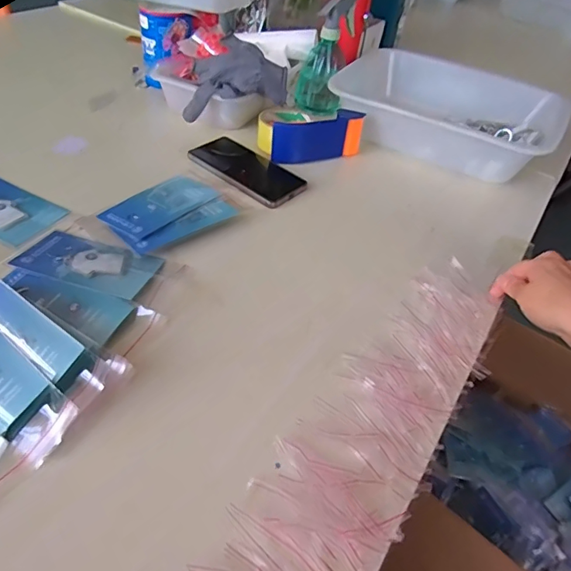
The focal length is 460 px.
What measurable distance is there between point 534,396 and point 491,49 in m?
1.183

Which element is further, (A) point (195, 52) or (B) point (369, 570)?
(A) point (195, 52)

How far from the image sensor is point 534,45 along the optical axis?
1.507 m

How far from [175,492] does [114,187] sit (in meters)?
0.413

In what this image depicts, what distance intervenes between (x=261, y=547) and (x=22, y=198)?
0.477 meters

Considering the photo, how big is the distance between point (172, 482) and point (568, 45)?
1.691 metres

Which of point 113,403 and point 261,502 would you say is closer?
point 261,502

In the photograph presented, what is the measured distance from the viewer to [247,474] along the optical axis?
0.340 m

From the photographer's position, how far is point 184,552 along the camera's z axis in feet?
0.985

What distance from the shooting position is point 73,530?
298mm

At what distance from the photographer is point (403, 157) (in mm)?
714

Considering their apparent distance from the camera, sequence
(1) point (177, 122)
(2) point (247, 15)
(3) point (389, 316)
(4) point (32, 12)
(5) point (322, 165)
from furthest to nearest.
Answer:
(4) point (32, 12) → (2) point (247, 15) → (1) point (177, 122) → (5) point (322, 165) → (3) point (389, 316)

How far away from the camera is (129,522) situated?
0.309 meters

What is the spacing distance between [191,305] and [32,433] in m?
0.176

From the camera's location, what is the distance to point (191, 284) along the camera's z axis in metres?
0.475

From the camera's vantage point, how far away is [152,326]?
0.423m

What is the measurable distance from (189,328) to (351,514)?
0.672 ft

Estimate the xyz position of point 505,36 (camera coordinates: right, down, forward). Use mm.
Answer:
(726, -827, 1551)

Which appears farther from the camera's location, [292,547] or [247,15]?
[247,15]

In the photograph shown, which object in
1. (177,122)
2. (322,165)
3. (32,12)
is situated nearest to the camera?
(322,165)

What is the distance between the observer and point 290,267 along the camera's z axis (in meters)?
0.504

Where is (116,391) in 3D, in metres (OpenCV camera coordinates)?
(-0.138, 0.086, 0.369)

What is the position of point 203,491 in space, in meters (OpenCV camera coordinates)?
(-0.059, 0.147, 0.330)
